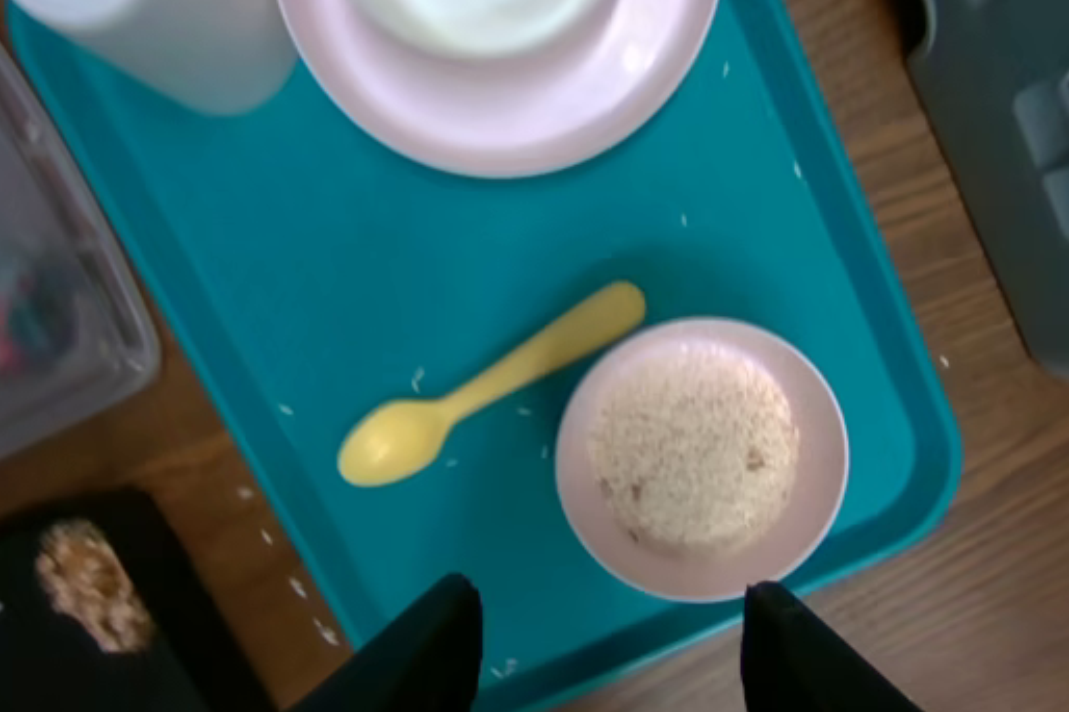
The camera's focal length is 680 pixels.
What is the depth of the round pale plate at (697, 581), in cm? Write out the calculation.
Actual size ≈ 12.0 cm
Opposite edges: (556, 460), (847, 460)
Size in pixels = 847 - 556 = 291 px
Depth = focal length * actual size / size in pixels = 680 * 12.0 / 291 = 28.0 cm
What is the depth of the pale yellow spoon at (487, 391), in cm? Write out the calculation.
Actual size ≈ 15.8 cm
Opposite edges: (339, 471), (644, 308)
Size in pixels = sqrt((644 - 339)^2 + (471 - 308)^2) = 346 px
Depth = focal length * actual size / size in pixels = 680 * 15.8 / 346 = 31.1 cm
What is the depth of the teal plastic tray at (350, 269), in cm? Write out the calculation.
Actual size ≈ 30.1 cm
Opposite edges: (210, 390), (826, 116)
Size in pixels = sqrt((826 - 210)^2 + (390 - 116)^2) = 674 px
Depth = focal length * actual size / size in pixels = 680 * 30.1 / 674 = 30.4 cm
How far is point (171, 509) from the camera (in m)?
0.334
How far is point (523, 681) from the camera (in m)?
0.341
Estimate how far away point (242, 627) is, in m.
0.343
